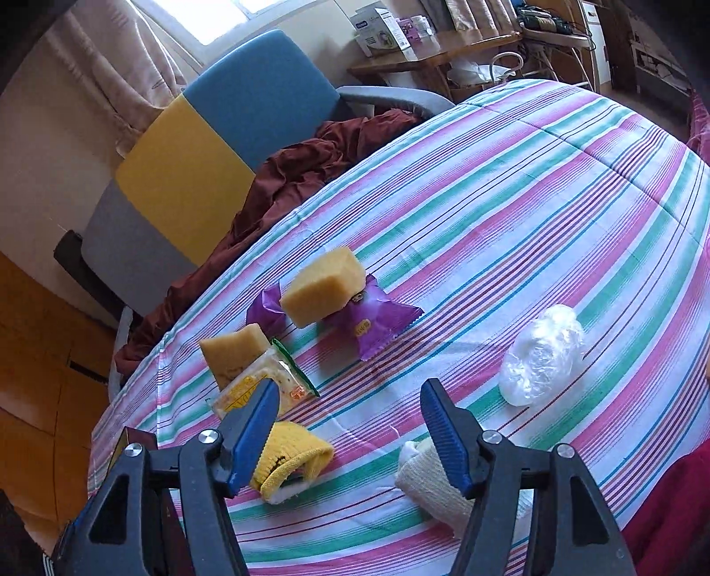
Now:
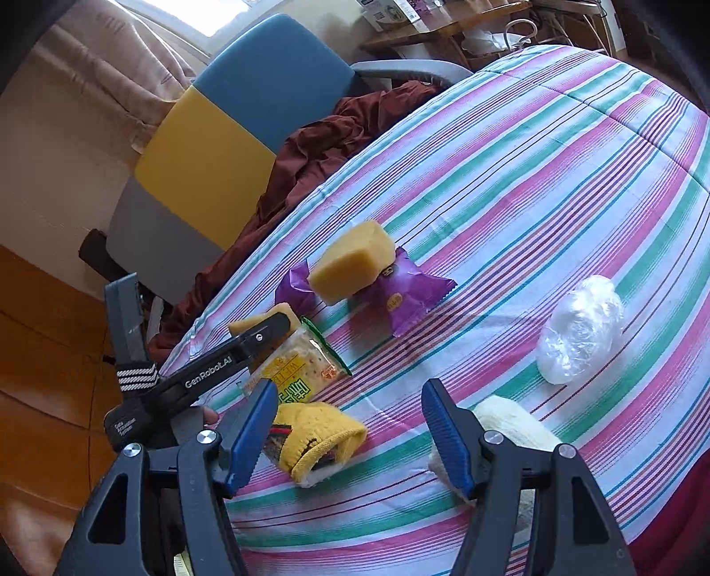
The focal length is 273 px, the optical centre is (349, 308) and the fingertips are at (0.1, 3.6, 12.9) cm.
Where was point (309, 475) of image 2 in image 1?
[277, 492]
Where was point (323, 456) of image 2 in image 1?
[292, 473]
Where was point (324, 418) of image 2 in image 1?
[292, 437]
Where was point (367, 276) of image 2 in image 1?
[338, 301]
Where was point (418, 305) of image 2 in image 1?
[385, 331]
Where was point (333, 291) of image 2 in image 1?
[304, 314]
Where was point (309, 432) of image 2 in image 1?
[277, 450]
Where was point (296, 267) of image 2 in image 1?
[268, 289]
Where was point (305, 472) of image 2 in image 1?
[274, 489]
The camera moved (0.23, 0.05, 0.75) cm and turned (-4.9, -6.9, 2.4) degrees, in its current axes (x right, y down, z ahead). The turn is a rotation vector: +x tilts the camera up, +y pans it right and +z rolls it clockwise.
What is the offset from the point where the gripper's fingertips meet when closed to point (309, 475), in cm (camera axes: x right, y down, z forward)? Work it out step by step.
In image 1: (277, 492)
Lens distortion: too large to triangulate
Depth by eye ~ 16.9 cm
Right of the camera ~ -2.9 cm
Down from the camera ~ 12.1 cm
From the fingertips = (right, down, depth) - fingertips = (-2.9, 12.1, 16.9) - (0.1, 3.6, 12.9) = (-3.0, 8.5, 4.0) cm
If I closed now, would that point be between the fingertips? no
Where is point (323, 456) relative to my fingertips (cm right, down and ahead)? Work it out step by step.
In image 1: (292, 473)
Lens distortion: too large to triangulate
Depth by eye ~ 17.3 cm
Right of the camera ~ -1.8 cm
Down from the camera ~ 10.5 cm
From the fingertips = (right, down, depth) - fingertips = (-1.8, 10.5, 17.3) - (0.1, 3.6, 12.9) = (-1.9, 6.9, 4.4) cm
If I closed now, would that point be between the fingertips? no
